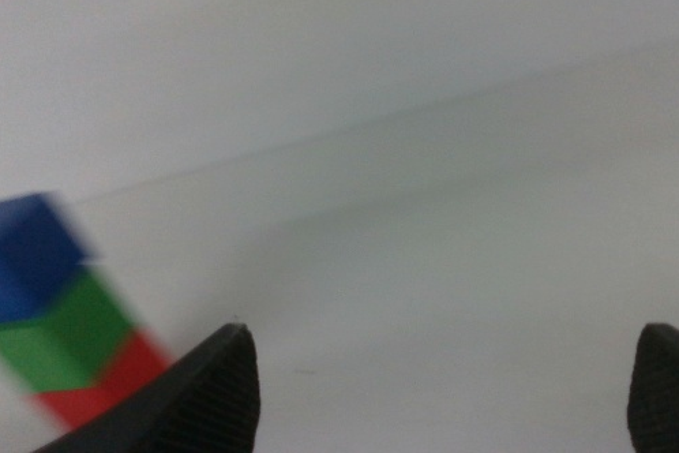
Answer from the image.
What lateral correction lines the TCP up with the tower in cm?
left 19.5 centimeters
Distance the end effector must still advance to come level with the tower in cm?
18.6 centimeters
